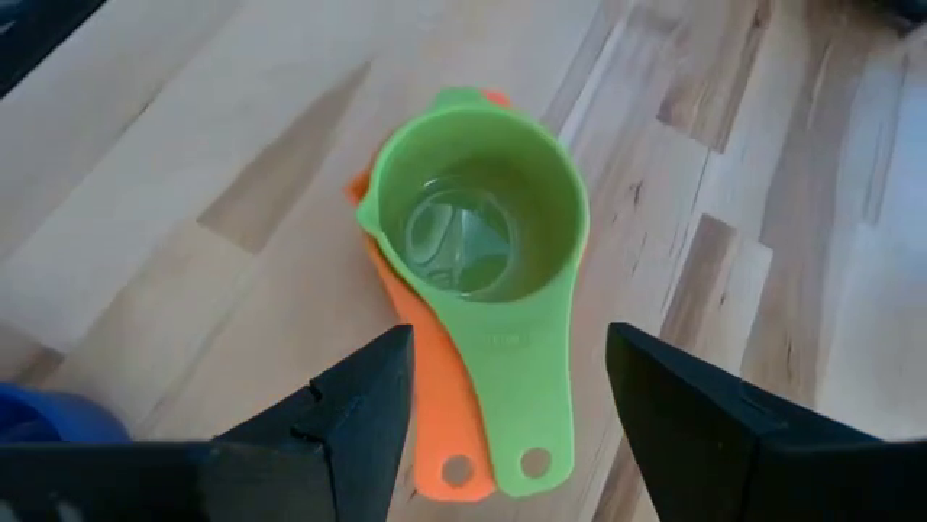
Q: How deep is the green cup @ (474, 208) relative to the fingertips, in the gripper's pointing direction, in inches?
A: about 4.7 in
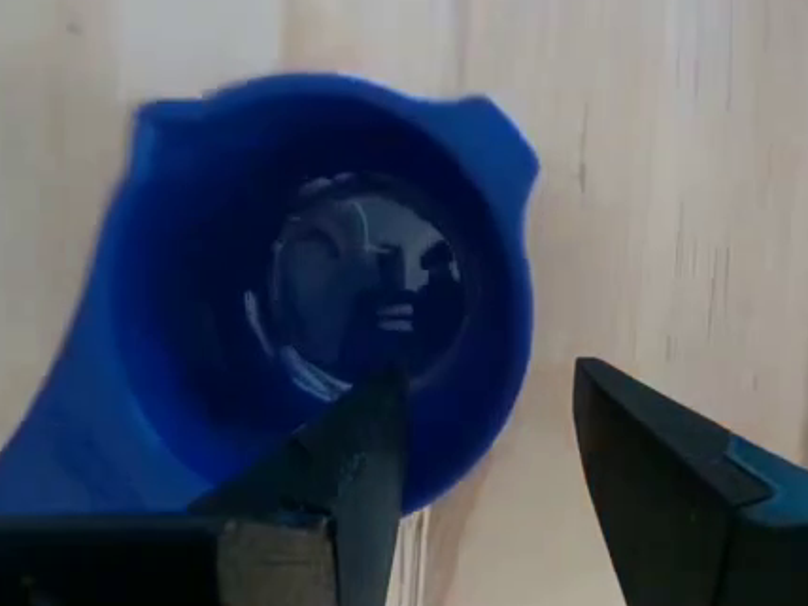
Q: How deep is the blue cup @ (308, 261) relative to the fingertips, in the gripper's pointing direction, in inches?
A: about 1.5 in
